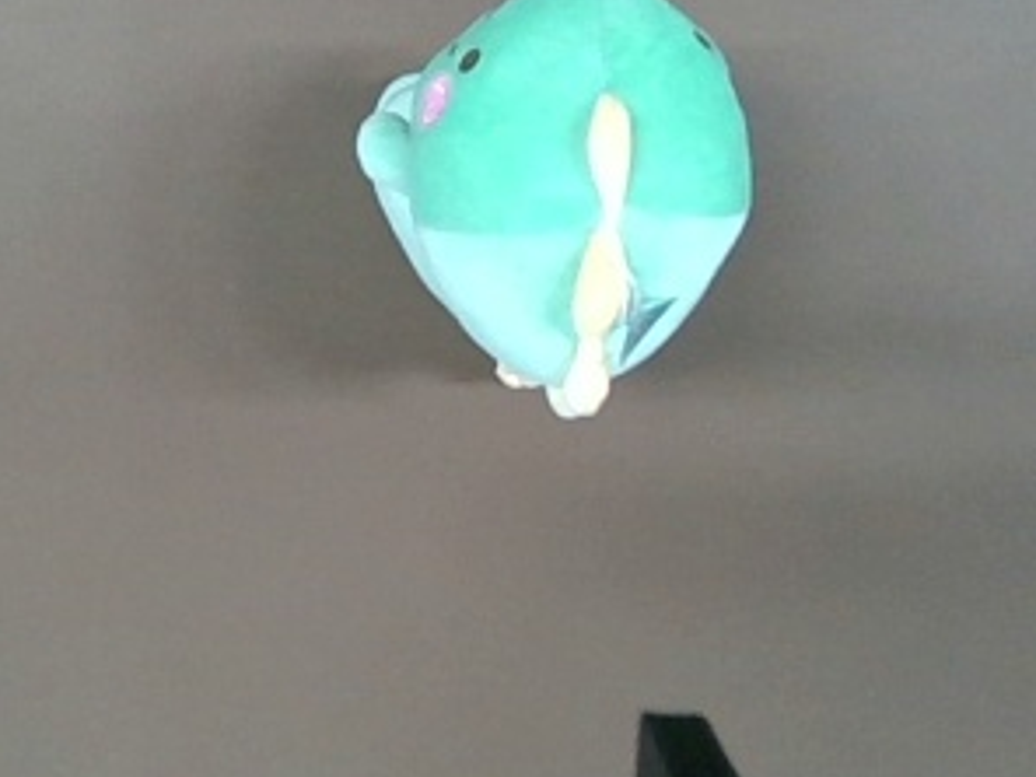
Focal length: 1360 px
[request] What's the distance to the plush dinosaur from the camera position in m?
[reply] The estimated depth of the plush dinosaur from the camera is 0.377 m.
[request] Measure the width of the plush dinosaur from the image. In m, please.
[reply] To grasp the plush dinosaur, the gripper must open about 0.110 m.
